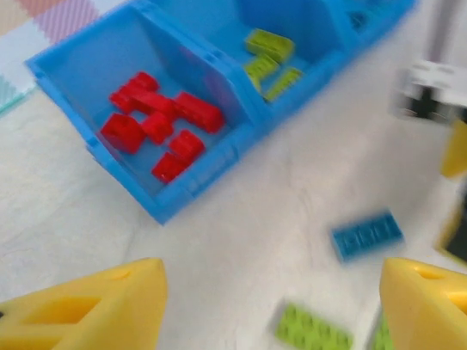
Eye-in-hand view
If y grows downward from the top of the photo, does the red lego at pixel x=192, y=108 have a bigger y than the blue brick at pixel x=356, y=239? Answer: no
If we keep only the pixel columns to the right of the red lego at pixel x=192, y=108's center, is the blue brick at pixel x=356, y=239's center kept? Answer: yes
